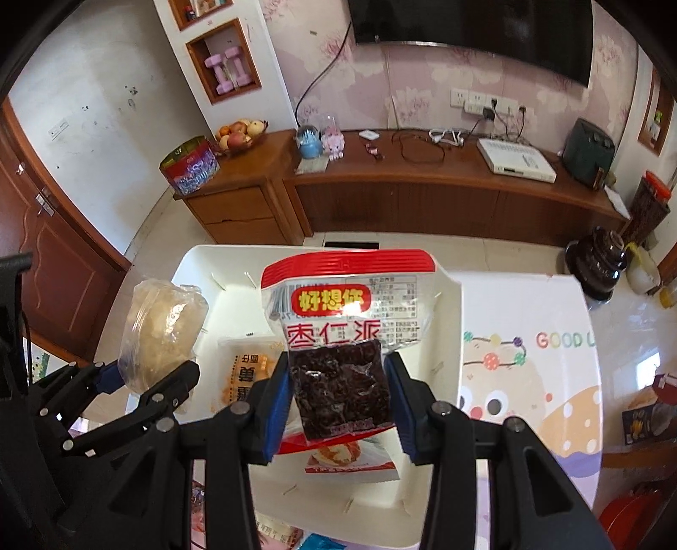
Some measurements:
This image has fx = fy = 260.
Distance (the point at [422, 166], the table at [550, 305]) (cm) ... 80.5
Distance (the point at [260, 317], the point at [401, 184]) (cm) ... 81.7
Distance (the point at [306, 389], the point at [278, 417]) (cm) ... 2.3
